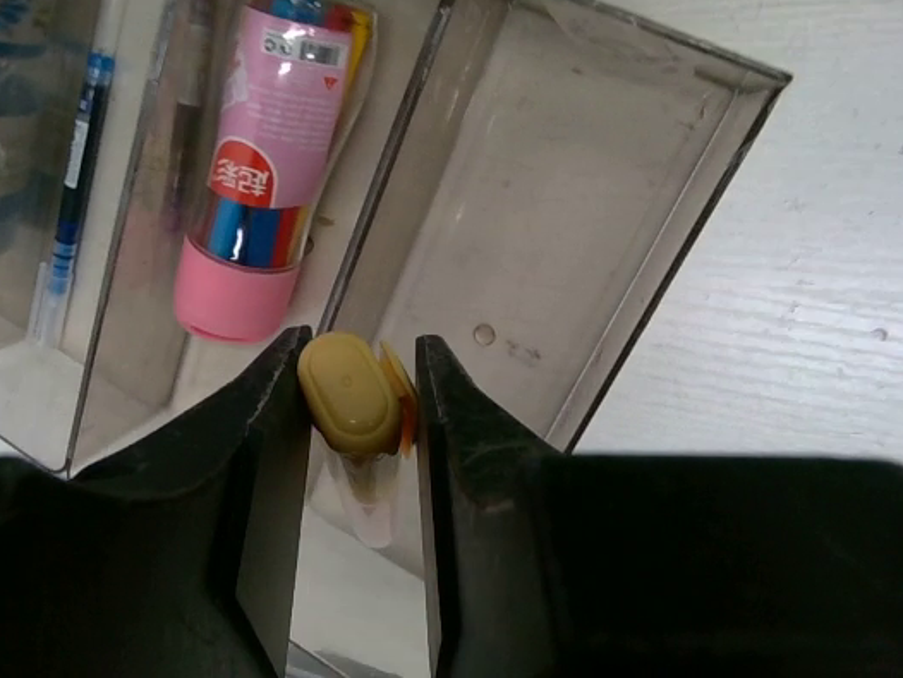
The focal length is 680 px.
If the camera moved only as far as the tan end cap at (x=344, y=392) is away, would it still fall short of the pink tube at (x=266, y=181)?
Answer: yes
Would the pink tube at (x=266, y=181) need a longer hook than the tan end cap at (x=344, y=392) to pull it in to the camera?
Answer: yes
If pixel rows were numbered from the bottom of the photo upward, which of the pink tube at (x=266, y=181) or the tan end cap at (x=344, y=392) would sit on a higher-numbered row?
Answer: the pink tube
